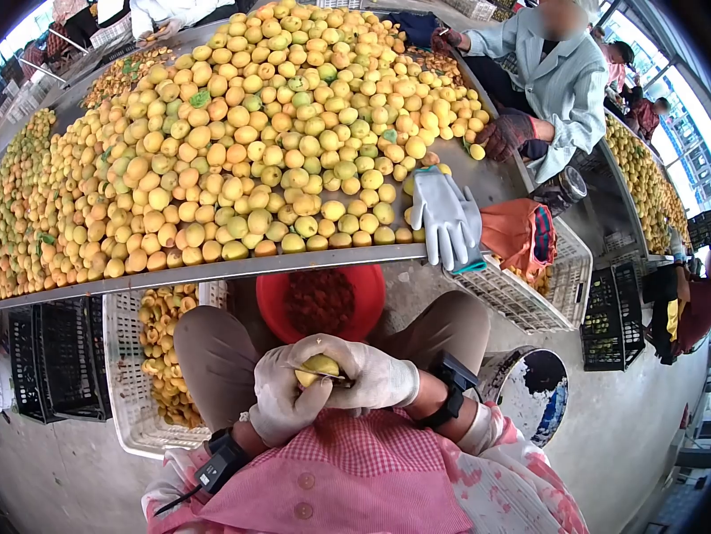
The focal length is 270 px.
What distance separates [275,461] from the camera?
7.90 inches

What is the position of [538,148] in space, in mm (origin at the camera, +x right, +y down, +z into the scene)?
(614, -404, 702)

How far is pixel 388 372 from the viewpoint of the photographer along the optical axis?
0.266m

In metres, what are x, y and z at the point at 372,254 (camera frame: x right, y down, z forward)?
(0.028, -0.021, 0.445)

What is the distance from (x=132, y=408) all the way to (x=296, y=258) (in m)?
0.700

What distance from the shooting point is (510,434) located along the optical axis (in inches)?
10.81

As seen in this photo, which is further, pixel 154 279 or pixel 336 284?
pixel 336 284

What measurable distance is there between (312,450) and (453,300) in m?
0.374

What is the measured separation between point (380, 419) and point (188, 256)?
0.409 metres

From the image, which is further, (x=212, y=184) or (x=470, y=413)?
(x=212, y=184)

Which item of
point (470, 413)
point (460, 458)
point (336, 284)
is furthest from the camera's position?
point (336, 284)

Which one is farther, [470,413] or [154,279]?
[154,279]

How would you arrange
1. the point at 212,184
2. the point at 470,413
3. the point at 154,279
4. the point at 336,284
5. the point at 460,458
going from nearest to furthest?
the point at 460,458 → the point at 470,413 → the point at 154,279 → the point at 212,184 → the point at 336,284

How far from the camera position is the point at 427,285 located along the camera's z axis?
92.9cm

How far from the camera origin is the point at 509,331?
94.4 cm

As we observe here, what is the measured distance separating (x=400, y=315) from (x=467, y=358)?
43.0 cm

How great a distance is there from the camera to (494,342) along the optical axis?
931 millimetres

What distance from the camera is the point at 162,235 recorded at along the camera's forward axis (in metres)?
0.424

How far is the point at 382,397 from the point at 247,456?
163 mm

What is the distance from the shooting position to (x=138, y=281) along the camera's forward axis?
14.88 inches

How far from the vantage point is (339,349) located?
0.263 m

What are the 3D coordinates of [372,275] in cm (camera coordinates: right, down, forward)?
(4.3, 2.1, 67.6)

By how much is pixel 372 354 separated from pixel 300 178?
32.7 centimetres
